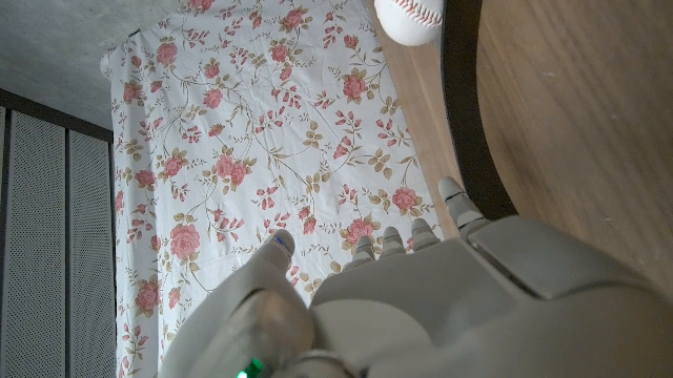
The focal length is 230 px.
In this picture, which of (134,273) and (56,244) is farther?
(56,244)

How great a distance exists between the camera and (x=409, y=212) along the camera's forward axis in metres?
0.504

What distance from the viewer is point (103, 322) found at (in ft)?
3.826

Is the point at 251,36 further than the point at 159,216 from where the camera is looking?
Yes

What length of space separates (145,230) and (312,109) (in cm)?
55.8

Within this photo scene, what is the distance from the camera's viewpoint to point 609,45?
0.107 meters

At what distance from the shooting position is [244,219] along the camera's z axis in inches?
23.06

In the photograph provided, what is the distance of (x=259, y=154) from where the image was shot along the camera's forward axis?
0.615m

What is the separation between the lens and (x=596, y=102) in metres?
0.118

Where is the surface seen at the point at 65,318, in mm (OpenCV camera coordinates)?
(-1180, 507, 1040)

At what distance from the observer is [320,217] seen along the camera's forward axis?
54.5 cm

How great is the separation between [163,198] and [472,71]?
0.736 meters

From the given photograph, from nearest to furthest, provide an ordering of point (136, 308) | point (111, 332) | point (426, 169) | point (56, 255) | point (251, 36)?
point (426, 169) < point (136, 308) < point (251, 36) < point (56, 255) < point (111, 332)

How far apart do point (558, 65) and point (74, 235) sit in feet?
5.755

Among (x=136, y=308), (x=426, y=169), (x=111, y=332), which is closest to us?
(x=426, y=169)

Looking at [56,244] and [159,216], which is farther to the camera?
[56,244]

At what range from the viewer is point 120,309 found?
0.600 meters

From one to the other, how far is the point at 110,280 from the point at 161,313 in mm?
1012

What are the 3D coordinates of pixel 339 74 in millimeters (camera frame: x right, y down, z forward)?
(20, -289, 608)

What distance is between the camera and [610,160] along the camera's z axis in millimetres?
120

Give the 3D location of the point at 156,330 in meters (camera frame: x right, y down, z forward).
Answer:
(-0.448, 0.318, 0.597)

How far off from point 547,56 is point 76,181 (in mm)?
1830

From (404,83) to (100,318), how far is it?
5.411 ft
